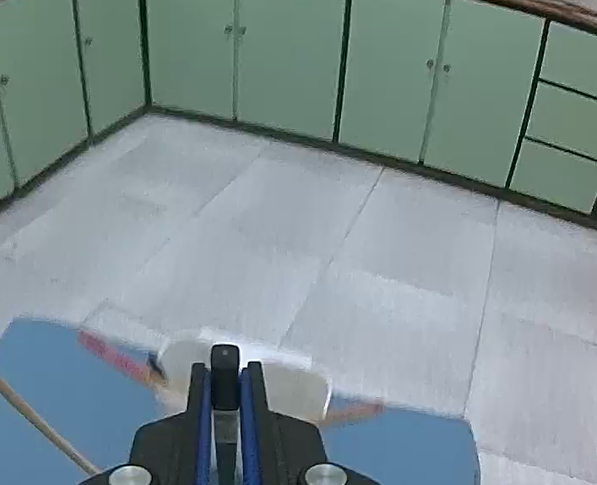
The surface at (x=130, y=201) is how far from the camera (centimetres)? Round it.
178 cm
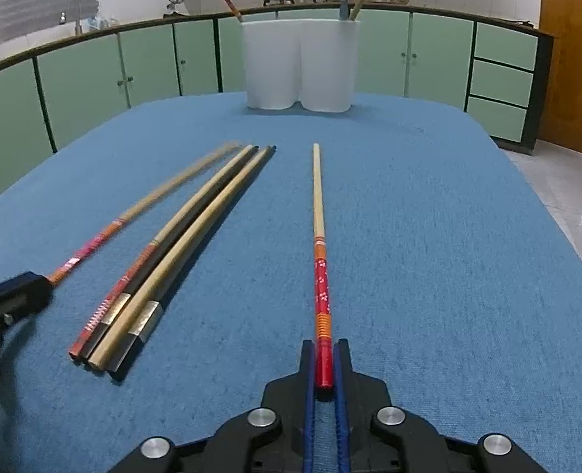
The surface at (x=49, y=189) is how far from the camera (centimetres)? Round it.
30 cm
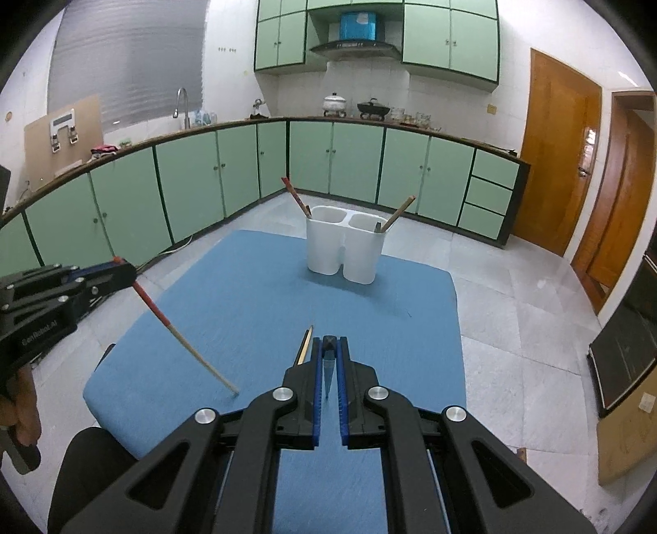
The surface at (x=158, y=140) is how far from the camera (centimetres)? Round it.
107 cm
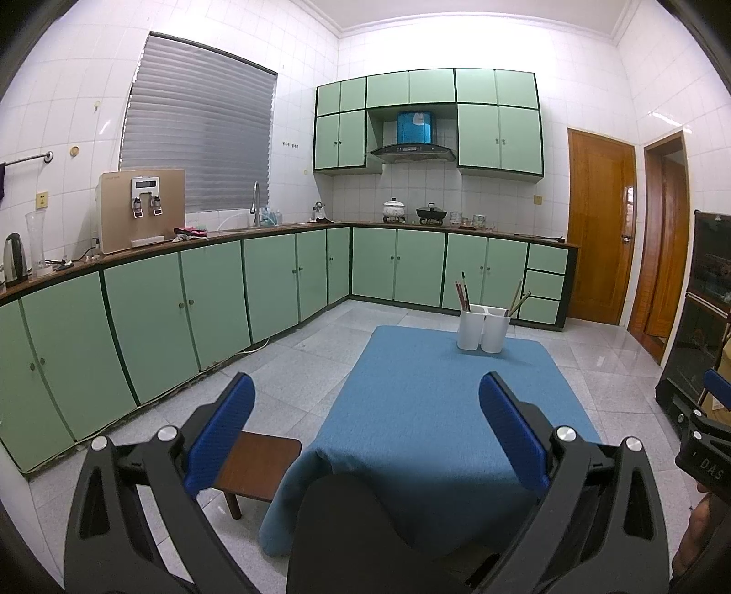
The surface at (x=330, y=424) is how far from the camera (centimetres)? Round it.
50 cm
